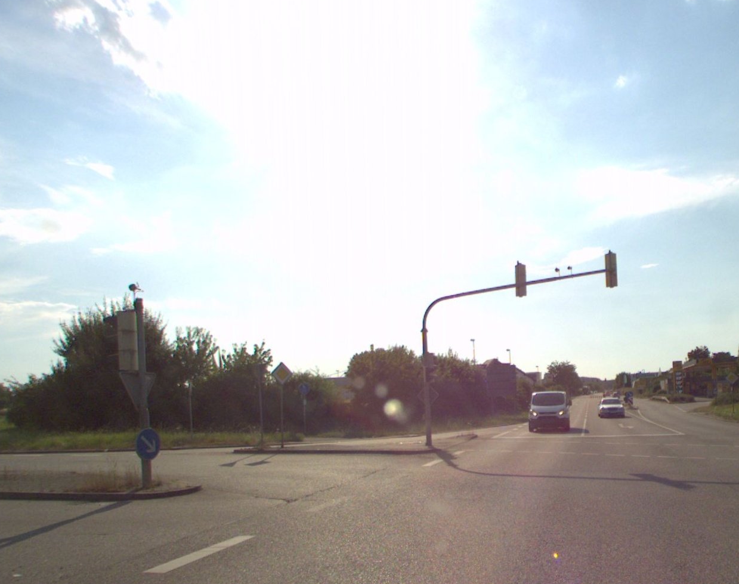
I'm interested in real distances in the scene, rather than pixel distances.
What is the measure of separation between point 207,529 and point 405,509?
8.47 feet

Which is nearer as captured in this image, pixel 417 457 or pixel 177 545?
pixel 177 545

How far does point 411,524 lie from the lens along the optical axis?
713cm

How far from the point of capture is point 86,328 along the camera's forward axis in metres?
51.6

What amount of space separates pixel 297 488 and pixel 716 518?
761 cm

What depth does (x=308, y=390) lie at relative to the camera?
34014 millimetres

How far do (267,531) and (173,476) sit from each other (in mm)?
8153

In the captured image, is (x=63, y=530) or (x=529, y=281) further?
(x=529, y=281)

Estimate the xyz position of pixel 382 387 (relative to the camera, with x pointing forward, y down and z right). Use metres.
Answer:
(39.18, 6.33, 1.02)

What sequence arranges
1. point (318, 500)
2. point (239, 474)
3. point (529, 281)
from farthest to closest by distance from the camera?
point (529, 281) > point (239, 474) > point (318, 500)

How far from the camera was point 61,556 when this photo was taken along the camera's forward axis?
6.63 metres

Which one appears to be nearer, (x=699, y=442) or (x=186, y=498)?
(x=186, y=498)

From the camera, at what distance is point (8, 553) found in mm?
7053

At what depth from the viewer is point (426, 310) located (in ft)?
70.4

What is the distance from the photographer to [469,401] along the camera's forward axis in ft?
151

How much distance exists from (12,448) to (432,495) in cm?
2611

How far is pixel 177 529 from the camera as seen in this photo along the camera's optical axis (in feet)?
25.7

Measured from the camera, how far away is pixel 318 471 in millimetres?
13537

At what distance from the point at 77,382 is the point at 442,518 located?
132 feet

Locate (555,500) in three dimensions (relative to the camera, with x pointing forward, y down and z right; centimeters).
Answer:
(800, 305, 278)

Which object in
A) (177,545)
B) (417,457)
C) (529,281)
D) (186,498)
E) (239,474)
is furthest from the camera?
(529,281)

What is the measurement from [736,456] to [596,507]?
8.04 m

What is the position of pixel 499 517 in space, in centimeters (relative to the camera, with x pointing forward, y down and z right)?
(710, 289, 170)
